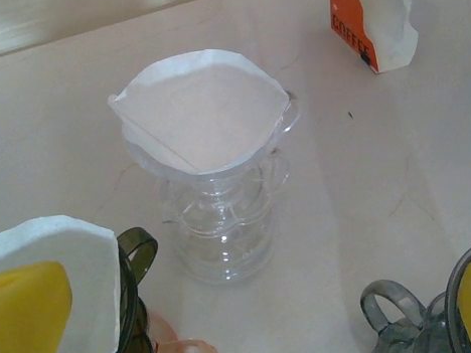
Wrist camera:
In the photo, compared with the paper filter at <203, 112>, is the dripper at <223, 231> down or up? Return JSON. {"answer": "down"}
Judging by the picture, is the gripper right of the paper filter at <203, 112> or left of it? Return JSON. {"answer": "right"}
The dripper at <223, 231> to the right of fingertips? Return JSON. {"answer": false}
